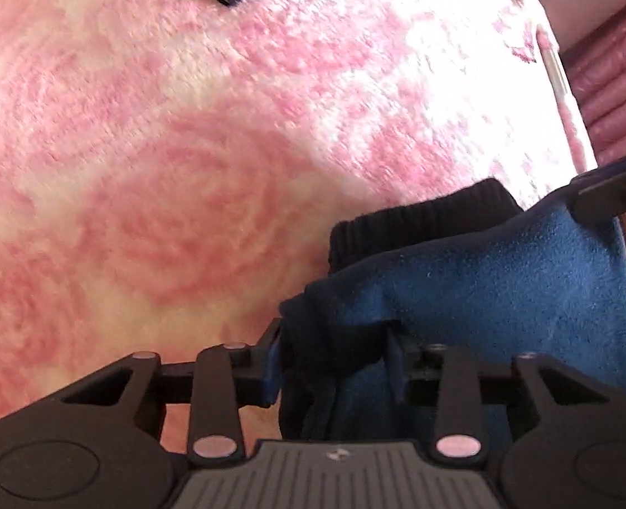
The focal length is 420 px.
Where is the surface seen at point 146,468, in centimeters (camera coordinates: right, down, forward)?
(-2.7, 3.4, 5.7)

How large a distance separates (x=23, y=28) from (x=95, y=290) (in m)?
0.250

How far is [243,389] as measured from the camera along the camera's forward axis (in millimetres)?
98

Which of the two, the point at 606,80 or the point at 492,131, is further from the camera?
the point at 606,80

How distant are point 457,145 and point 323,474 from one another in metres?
0.264

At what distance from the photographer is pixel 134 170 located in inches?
9.79

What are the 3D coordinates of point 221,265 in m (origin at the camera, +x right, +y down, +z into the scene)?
(-0.054, 0.006, 0.243)

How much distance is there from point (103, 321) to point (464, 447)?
22.5 cm

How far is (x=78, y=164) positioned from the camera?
24.5cm

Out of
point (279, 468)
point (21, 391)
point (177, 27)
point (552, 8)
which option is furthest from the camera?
point (552, 8)

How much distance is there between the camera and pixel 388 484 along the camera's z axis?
0.185ft

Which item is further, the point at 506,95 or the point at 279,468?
the point at 506,95

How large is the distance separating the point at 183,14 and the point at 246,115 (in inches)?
4.39

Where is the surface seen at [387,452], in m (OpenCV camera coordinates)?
(0.012, 0.033, 0.063)

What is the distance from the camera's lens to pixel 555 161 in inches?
11.28

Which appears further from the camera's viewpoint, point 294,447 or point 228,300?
point 228,300

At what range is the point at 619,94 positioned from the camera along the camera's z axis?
0.698m

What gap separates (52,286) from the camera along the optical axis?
22.9 cm

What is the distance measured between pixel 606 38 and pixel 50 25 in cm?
102.6

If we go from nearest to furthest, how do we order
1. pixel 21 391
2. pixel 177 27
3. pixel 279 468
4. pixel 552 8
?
pixel 279 468
pixel 21 391
pixel 177 27
pixel 552 8

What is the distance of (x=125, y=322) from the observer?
9.07 inches

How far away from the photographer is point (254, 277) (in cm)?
24.4

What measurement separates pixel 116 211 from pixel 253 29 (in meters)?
0.163
